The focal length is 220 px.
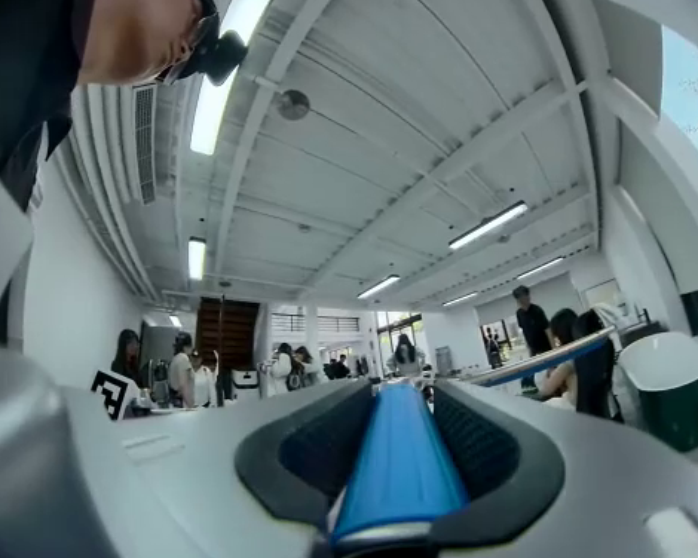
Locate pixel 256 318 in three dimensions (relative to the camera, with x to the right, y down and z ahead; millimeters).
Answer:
(-1965, 819, 4736)

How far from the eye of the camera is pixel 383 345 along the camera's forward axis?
406.7cm

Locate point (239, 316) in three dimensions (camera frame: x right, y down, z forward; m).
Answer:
(-2.281, 0.778, 4.632)

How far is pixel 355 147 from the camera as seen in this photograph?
187.3cm

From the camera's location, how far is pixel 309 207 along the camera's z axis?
261.1 cm

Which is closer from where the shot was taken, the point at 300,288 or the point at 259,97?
the point at 259,97

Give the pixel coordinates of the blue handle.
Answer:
(397, 463)

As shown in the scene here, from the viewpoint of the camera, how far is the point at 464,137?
1692 millimetres

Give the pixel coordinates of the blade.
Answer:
(542, 361)

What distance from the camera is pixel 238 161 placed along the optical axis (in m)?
1.75

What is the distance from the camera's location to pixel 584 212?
2372mm

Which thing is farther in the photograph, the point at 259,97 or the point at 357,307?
the point at 357,307

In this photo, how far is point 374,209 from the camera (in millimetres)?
2720

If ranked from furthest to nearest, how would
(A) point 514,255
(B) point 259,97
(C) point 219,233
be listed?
(A) point 514,255, (C) point 219,233, (B) point 259,97

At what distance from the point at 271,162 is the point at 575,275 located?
5.50 meters

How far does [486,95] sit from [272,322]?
186.58 inches

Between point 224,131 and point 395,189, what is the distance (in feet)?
5.80

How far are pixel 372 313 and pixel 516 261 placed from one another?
3066mm

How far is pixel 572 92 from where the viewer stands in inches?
33.98
